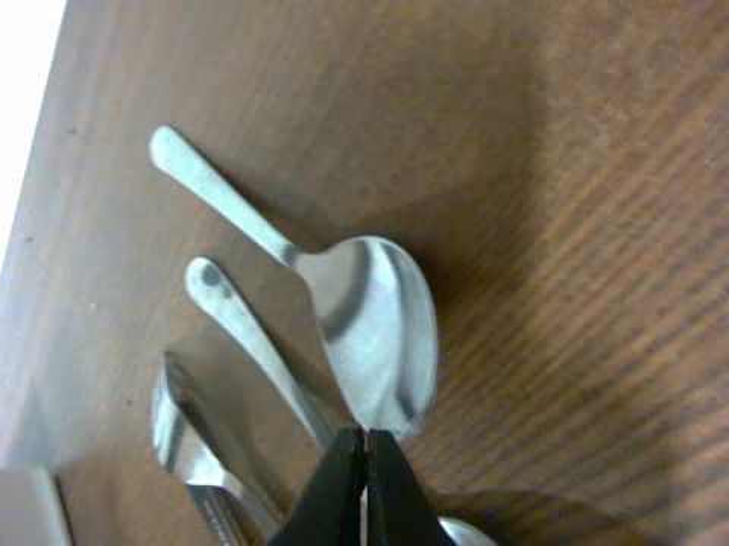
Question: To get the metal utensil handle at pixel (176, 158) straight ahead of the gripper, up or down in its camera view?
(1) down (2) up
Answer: 2

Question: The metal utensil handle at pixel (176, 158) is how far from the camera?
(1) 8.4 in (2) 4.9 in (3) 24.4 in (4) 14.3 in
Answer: 1

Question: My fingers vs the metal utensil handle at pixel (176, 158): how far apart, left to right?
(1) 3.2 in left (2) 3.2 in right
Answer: 1

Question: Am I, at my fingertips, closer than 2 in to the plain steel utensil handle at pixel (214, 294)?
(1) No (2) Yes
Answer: 1

